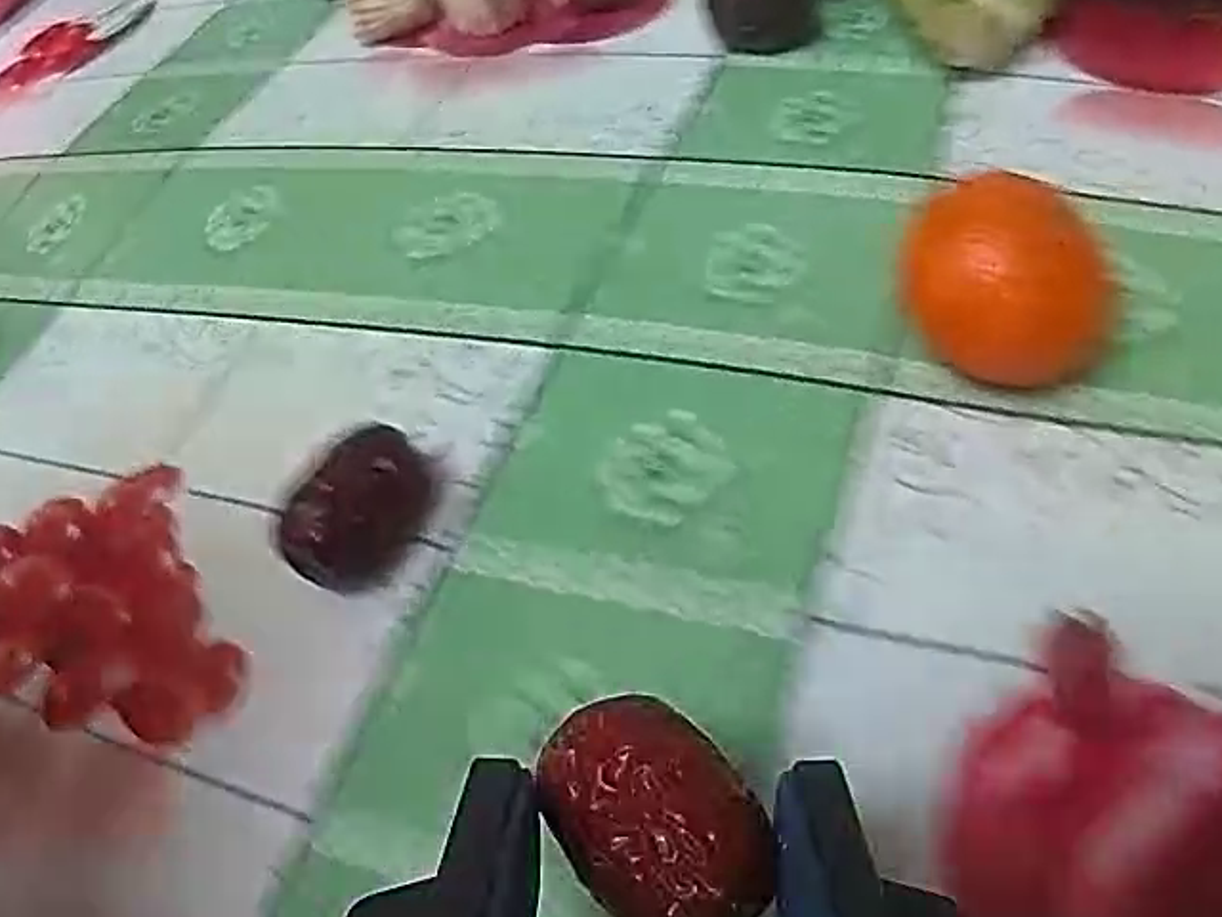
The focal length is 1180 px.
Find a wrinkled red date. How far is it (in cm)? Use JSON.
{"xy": [655, 822], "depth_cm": 11.2}
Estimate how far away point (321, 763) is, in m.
0.163
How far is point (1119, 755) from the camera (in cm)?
14.2
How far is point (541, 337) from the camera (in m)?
0.214
